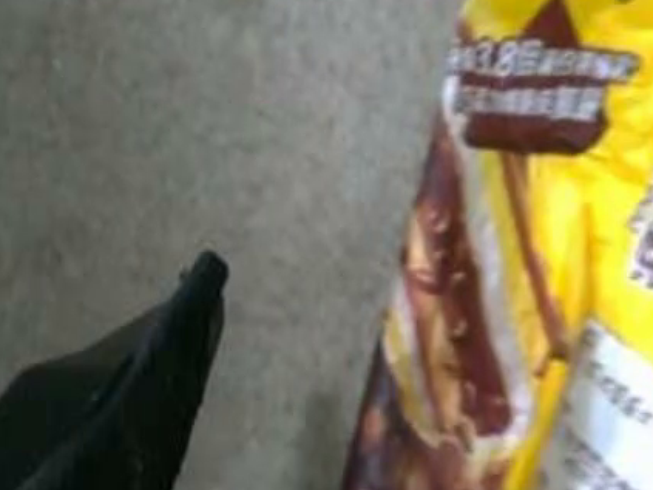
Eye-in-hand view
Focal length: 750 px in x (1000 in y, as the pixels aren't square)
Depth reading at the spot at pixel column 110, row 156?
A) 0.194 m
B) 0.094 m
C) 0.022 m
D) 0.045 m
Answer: A) 0.194 m
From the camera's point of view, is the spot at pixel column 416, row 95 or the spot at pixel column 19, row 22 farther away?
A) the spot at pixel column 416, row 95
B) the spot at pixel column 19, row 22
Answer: B) the spot at pixel column 19, row 22
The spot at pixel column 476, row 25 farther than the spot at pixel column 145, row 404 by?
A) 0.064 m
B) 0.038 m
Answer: B) 0.038 m
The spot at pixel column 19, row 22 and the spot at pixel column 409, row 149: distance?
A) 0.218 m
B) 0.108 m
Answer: B) 0.108 m
